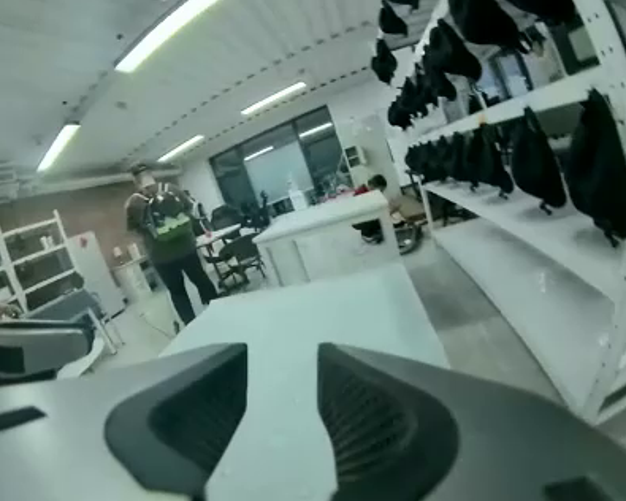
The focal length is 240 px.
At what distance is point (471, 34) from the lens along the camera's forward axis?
43.5 cm

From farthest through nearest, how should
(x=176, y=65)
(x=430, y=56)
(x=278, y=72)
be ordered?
(x=278, y=72) → (x=176, y=65) → (x=430, y=56)

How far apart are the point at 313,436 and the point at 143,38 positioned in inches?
94.74

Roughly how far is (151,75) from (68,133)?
1208 mm

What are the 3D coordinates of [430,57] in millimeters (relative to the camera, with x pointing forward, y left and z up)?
(704, -467, 706)

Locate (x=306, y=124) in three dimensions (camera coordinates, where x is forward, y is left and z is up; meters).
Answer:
(4.600, 0.087, 2.629)

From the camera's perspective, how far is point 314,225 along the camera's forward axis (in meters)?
1.312

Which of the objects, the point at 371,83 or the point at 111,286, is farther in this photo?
the point at 371,83

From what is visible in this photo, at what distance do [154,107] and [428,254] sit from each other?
410.5 cm

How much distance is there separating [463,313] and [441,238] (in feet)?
2.785

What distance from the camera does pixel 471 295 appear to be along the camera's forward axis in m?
1.437

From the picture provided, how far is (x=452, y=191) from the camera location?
4.627 feet

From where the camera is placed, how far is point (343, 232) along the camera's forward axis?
3.883m

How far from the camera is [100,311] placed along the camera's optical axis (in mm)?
1926

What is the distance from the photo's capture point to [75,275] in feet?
8.797

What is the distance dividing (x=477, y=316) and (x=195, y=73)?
3.845 meters

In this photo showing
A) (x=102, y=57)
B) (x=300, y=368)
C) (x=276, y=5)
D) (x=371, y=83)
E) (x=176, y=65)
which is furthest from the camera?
(x=371, y=83)

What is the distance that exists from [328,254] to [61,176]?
4.878 m

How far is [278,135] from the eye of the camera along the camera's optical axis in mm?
4654

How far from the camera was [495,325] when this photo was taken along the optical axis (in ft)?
3.709

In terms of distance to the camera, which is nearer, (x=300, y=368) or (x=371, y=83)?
(x=300, y=368)

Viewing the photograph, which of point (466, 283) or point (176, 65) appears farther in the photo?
point (176, 65)

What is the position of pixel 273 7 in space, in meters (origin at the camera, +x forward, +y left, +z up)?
(1.758, 0.338, 2.542)
